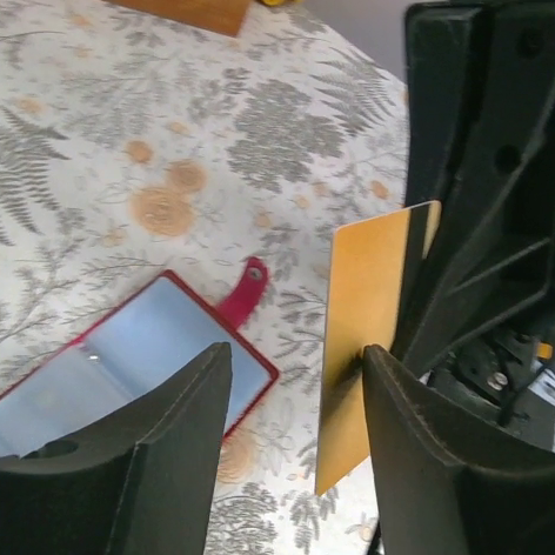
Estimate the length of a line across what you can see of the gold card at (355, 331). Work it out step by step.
Real size: about 7.4 cm
Endpoints: (317, 458), (391, 213)
Apparent size = sqrt((391 - 317)^2 + (458 - 213)^2) = 256 px
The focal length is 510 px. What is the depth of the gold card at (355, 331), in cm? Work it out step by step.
Distance from the camera = focal length * real size / apparent size = 510 * 7.4 / 256 = 14.7 cm
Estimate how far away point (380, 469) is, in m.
0.116
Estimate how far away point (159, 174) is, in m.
0.380
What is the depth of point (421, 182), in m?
0.171
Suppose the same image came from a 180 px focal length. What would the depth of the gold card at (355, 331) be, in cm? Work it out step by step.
Distance from the camera = focal length * real size / apparent size = 180 * 7.4 / 256 = 5.2 cm
